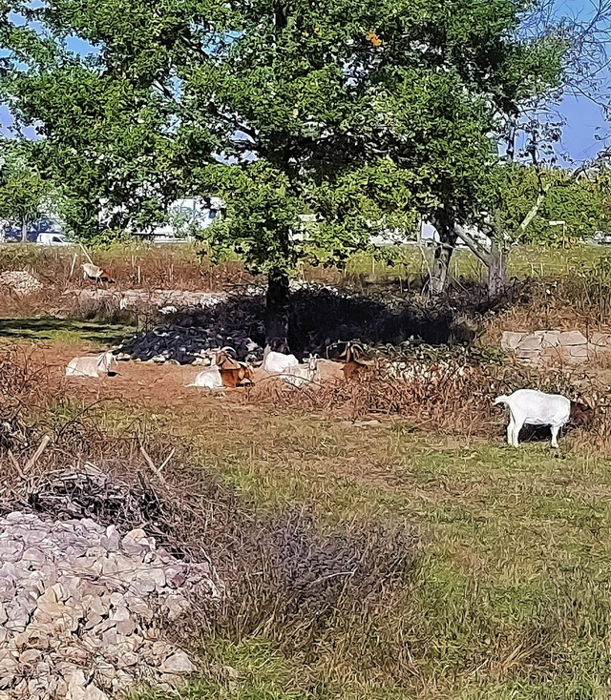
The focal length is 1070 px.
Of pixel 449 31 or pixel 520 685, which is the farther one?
pixel 449 31

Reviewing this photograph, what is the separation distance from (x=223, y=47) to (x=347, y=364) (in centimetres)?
440

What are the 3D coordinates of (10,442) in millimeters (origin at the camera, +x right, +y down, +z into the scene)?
(-2039, 638, 7383)

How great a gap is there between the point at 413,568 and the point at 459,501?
2376 millimetres

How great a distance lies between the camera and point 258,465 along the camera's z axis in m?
9.30

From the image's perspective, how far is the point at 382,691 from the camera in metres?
4.85

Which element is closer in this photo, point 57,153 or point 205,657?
point 205,657

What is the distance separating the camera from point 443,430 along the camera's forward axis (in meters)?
11.4

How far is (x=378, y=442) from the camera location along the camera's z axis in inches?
425

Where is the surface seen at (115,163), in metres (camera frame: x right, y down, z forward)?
(-2.36, -2.31, 13.20)

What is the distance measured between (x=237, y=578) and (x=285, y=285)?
33.5 ft

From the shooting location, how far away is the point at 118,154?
13.1 m

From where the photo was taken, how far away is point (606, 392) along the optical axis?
12.2 m

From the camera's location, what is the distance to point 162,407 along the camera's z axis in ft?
40.4

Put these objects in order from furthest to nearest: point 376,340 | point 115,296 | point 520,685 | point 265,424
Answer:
point 115,296
point 376,340
point 265,424
point 520,685

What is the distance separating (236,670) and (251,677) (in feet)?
0.27

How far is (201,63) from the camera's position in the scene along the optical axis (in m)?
13.5

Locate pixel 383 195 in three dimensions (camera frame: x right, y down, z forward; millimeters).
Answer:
(979, -1941, 13422)

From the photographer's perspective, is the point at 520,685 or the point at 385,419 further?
the point at 385,419

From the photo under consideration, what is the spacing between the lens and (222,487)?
23.9 feet

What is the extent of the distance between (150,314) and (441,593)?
1808 cm

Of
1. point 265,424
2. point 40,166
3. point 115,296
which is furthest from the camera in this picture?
point 115,296

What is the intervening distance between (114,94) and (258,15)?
210 cm
